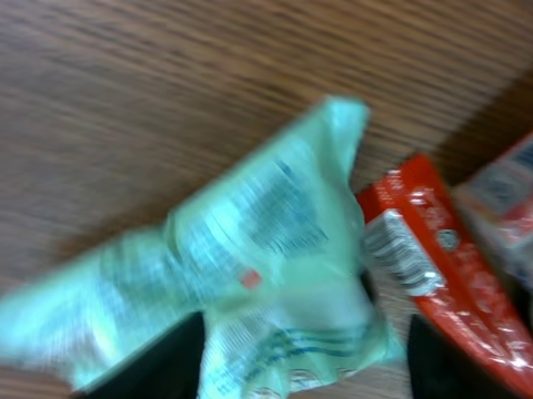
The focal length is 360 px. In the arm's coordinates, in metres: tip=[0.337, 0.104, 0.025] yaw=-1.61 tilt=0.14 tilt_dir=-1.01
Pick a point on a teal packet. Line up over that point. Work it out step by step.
Teal packet: pixel (248, 259)
Going straight down, the gripper lands at: (297, 289)
Offset right in the picture ≈ -0.015 m
Offset up in the picture ≈ 0.009 m
Picture right, in the arm's axes = (cos(yaw), sin(yaw)) = (cos(-1.61), sin(-1.61)) = (-0.039, -0.999)
Picture up, in the arm's axes = (-sin(yaw), cos(yaw)) = (0.999, -0.039)
Move = offset right × picture right + offset up × picture up = -0.015 × (-0.039, -0.999) + 0.009 × (0.999, -0.039) = (0.010, 0.015) m
New position = tip + move = (0.337, 0.104) + (0.010, 0.015) = (0.347, 0.119) m
Length of the move = √(0.010² + 0.015²) = 0.018 m
Lined up already (within 0.02 m)? 0.018 < 0.02, so yes
